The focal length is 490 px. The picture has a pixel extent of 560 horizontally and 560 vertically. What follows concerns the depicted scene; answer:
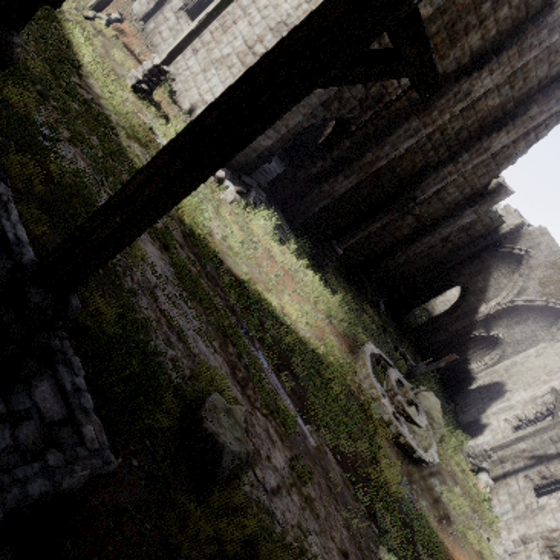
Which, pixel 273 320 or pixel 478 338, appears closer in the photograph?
pixel 273 320

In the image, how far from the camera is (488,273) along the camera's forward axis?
31666 mm

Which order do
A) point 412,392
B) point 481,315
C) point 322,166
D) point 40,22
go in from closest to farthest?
1. point 40,22
2. point 412,392
3. point 322,166
4. point 481,315

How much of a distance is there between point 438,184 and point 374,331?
23.8 feet

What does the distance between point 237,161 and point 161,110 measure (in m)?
3.07

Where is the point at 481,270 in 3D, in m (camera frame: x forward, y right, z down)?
(31.69, 12.05, -0.62)

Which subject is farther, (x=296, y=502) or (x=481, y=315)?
(x=481, y=315)

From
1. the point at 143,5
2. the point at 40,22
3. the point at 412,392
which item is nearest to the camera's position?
the point at 40,22

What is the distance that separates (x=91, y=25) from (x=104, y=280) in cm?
1141

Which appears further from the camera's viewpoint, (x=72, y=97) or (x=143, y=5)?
(x=143, y=5)

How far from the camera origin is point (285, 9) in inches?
662

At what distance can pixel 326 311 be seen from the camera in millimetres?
17898

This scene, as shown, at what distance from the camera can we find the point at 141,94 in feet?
48.4

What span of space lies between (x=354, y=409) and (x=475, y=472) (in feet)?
40.5

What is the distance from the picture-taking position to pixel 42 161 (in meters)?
8.46

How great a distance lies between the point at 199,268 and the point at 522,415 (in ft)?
74.6

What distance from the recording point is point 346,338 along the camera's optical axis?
58.8 ft

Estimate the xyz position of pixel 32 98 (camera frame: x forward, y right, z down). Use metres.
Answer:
(9.50, -5.11, -3.74)

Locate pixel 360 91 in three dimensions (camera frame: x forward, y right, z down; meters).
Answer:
(17.02, 2.62, -6.41)

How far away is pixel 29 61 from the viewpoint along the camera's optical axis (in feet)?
33.6

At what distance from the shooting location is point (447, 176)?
75.0 feet

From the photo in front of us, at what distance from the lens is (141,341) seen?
7.96 meters

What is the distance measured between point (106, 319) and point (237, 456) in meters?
3.07
